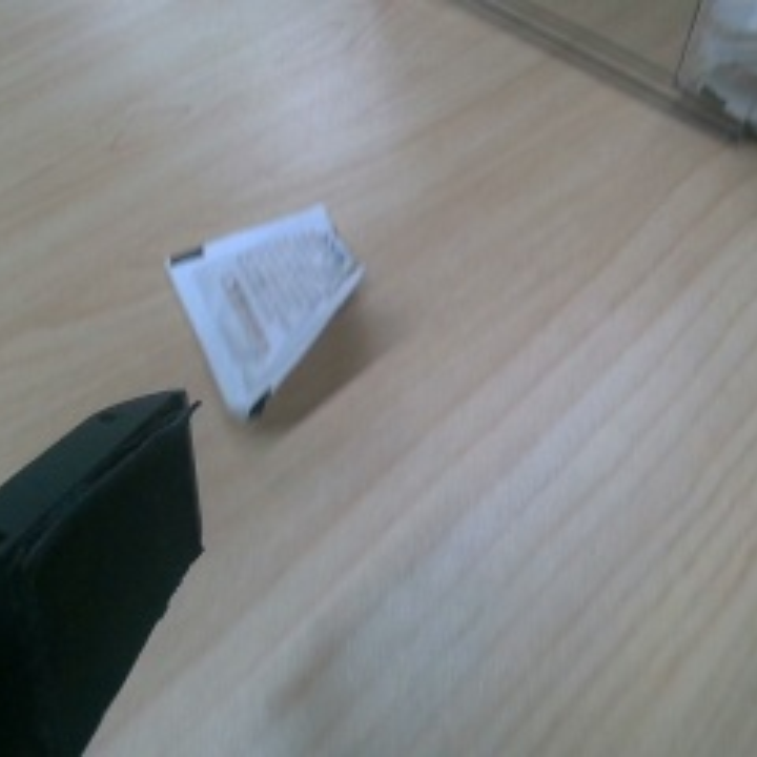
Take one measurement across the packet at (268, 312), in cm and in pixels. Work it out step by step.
Physical size: about 4.6 cm
Edge pixels: (201, 342), (360, 273)
Size in pixels = sqrt((360 - 201)^2 + (342 - 273)^2) = 173 px
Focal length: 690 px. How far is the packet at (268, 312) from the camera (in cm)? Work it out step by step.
Distance from the camera = focal length * physical size / size in pixels = 690 * 4.6 / 173 = 18.3 cm
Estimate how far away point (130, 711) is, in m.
0.139
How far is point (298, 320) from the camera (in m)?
0.179
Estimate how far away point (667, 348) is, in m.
0.185
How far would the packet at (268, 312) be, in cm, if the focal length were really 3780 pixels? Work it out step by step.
Distance from the camera = focal length * physical size / size in pixels = 3780 * 4.6 / 173 = 100.5 cm
